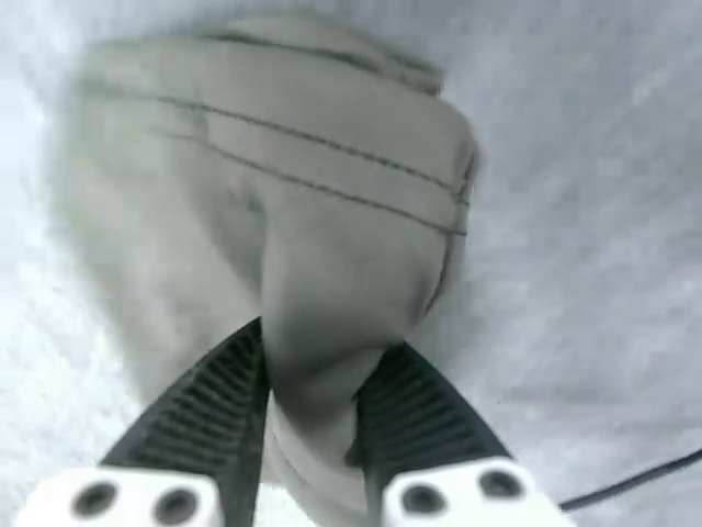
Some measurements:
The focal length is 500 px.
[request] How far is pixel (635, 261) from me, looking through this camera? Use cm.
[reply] About 17.3 centimetres.
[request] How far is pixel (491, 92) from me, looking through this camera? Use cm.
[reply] About 15.7 centimetres.
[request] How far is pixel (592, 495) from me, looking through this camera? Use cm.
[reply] About 21.5 centimetres.
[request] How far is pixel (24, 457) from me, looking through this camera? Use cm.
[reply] About 25.2 centimetres.
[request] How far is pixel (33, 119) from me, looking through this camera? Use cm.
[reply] About 17.8 centimetres.
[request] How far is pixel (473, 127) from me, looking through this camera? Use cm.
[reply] About 16.2 centimetres.
